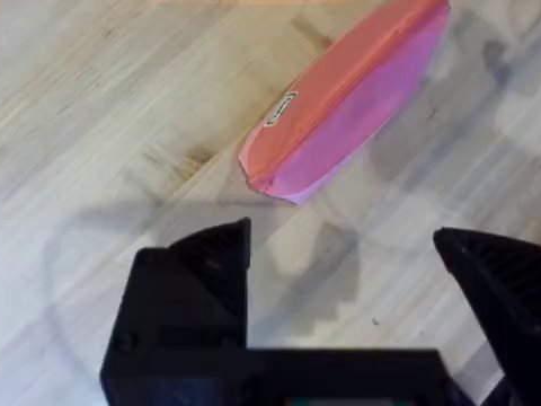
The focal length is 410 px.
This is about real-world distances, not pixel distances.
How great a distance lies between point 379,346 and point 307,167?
0.631ft

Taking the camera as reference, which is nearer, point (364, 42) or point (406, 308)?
point (364, 42)

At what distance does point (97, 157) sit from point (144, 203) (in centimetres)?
5.8

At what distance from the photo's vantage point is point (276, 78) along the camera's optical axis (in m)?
0.397

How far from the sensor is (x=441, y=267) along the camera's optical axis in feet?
1.373

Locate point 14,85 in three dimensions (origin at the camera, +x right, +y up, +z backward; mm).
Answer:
(-221, 102, -345)

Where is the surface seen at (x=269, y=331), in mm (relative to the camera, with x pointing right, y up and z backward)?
(-1, -117, -375)

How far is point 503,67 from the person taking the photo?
0.454 meters

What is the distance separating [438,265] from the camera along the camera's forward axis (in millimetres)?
418

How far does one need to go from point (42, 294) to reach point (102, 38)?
230mm

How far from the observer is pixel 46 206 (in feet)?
1.125

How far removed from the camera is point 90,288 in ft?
1.131

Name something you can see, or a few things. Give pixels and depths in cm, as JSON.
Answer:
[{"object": "bag", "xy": [345, 103], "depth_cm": 31.2}]

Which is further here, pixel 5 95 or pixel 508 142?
pixel 508 142

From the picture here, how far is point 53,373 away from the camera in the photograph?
1.092 ft

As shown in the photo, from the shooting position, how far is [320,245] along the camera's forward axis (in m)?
0.393

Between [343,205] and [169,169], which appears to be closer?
[169,169]

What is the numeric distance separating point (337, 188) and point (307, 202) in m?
0.034
